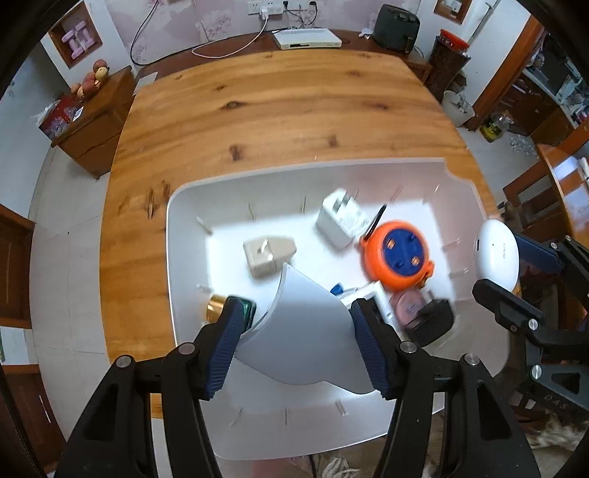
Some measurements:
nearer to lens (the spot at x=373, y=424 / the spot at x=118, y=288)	spot at x=373, y=424
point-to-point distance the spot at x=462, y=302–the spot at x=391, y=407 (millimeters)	156
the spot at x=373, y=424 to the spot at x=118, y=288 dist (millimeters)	338
